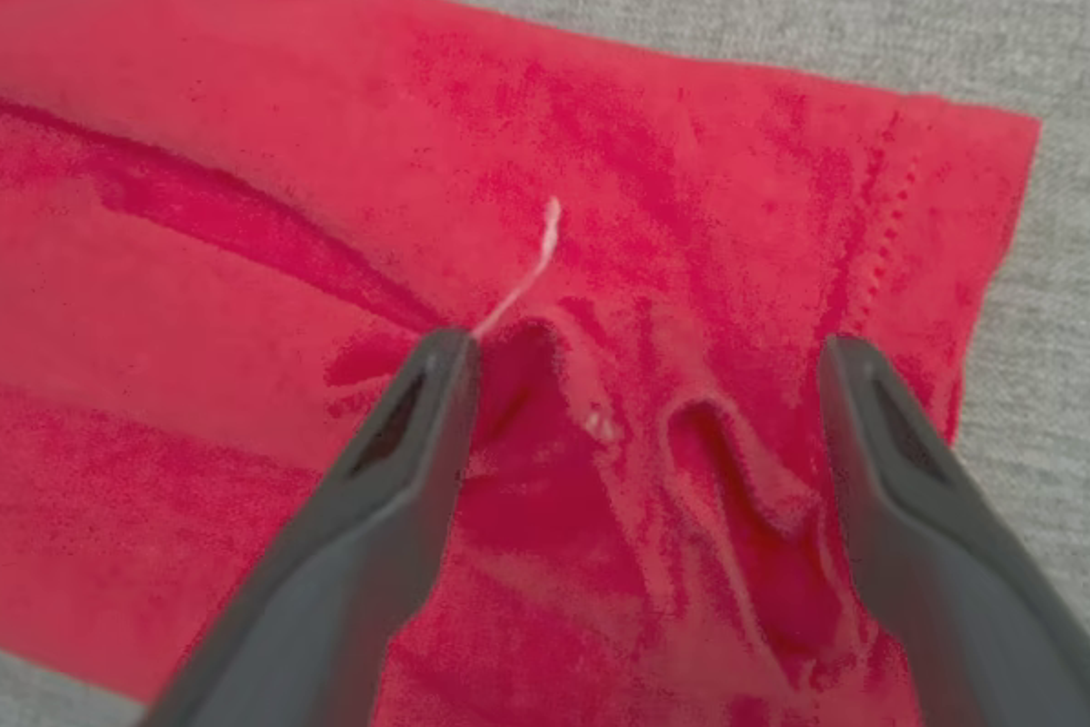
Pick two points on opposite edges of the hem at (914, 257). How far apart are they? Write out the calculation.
True size ≈ 1.8 cm
Opposite edges: (860, 243), (992, 279)
Size in pixels = √((992 - 860)² + (279 - 243)²) = 137 px
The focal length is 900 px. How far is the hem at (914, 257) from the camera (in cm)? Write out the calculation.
Distance = focal length × true size / size in pixels = 900 × 1.8 / 137 = 11.8 cm
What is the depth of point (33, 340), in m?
0.147
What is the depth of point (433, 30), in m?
0.139
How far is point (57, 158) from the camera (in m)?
0.153
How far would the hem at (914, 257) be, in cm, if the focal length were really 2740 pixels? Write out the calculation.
Distance = focal length × true size / size in pixels = 2740 × 1.8 / 137 = 36.0 cm
